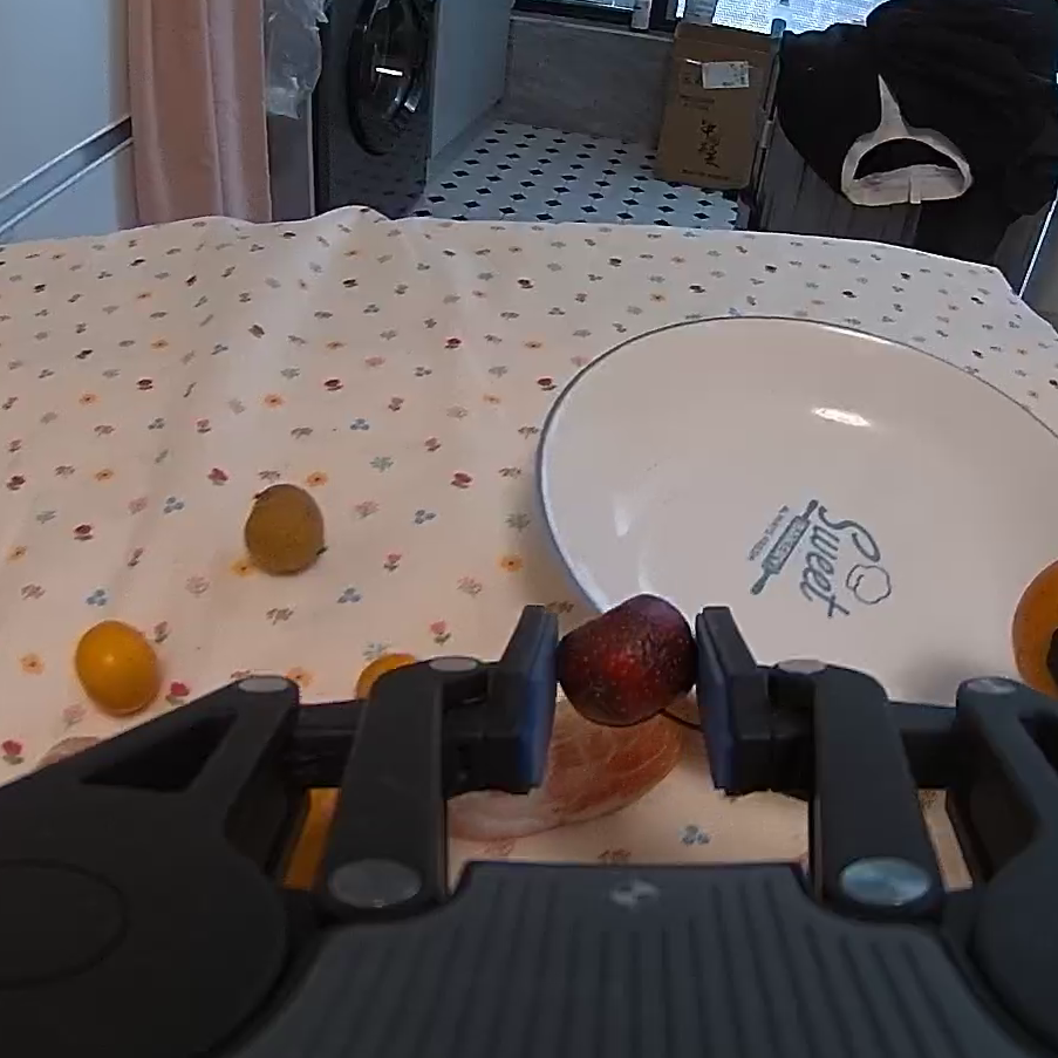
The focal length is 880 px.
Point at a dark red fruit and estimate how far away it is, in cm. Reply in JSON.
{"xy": [623, 666], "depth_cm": 13.1}
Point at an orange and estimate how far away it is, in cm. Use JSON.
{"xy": [115, 661], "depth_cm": 19.9}
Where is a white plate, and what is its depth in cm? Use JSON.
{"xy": [838, 486], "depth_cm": 32.1}
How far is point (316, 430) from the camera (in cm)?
31.4
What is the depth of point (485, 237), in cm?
45.5
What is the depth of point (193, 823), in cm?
6.2
